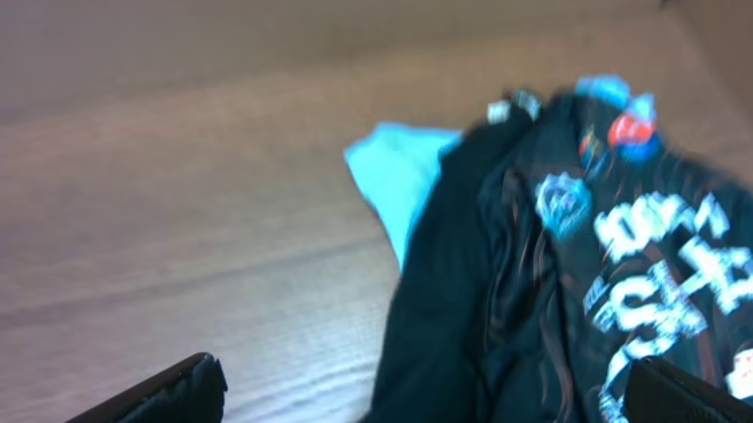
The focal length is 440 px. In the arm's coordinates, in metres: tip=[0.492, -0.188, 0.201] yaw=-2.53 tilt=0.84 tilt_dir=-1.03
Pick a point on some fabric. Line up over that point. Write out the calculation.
Fabric: at (602, 259)
Where the gripper would land: (399, 396)
Offset right in the image ≈ 0.128 m
Offset up in the image ≈ 0.083 m
Image right, in the arm's axes = (cos(yaw), sin(yaw)) = (cos(-2.53), sin(-2.53)) = (-0.819, -0.574)
Image up, in the arm's axes = (-sin(yaw), cos(yaw)) = (0.574, -0.819)
Move = offset right × image right + offset up × image up = 0.128 × (-0.819, -0.574) + 0.083 × (0.574, -0.819) = (-0.057, -0.141) m
New position = tip + move = (0.492, -0.188) + (-0.057, -0.141) = (0.435, -0.329) m
Distance to move = √((-0.057)² + (-0.141)²) = 0.152 m
Already lined up (within 0.02 m)? 0.152 ≥ 0.02, so no
